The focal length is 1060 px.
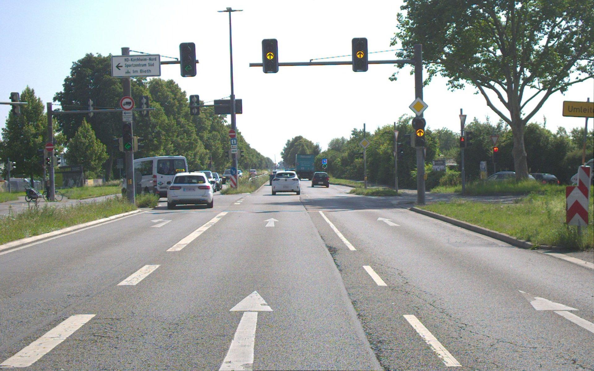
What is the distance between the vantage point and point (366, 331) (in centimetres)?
1035

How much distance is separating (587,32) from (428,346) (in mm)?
45148

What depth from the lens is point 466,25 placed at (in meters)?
53.1

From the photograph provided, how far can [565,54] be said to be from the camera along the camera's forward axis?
52.1m

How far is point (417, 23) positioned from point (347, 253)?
41.7 metres

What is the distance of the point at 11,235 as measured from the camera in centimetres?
2166

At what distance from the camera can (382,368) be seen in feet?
27.6

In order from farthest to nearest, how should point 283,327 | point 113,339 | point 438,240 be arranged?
point 438,240 → point 283,327 → point 113,339

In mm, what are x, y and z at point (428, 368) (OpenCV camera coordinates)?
(1041, 1453, 8280)

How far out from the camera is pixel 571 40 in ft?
170

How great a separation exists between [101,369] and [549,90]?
2027 inches

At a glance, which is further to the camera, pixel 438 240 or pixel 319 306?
pixel 438 240

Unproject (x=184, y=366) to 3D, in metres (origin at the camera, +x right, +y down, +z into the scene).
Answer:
(-0.88, 1.46, 8.44)

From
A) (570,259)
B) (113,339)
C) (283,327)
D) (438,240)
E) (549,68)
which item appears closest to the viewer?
(113,339)

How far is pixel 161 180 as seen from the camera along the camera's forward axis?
54.6m

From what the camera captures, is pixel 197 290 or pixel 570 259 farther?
pixel 570 259

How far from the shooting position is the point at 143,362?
8.67 m

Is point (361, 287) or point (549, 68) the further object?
point (549, 68)

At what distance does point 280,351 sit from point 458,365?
160 cm

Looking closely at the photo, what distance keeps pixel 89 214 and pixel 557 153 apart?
49973 millimetres

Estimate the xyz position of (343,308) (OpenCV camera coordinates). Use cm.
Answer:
(55, 143, 1204)

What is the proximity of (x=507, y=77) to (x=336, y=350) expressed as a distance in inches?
2064

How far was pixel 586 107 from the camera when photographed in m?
23.3
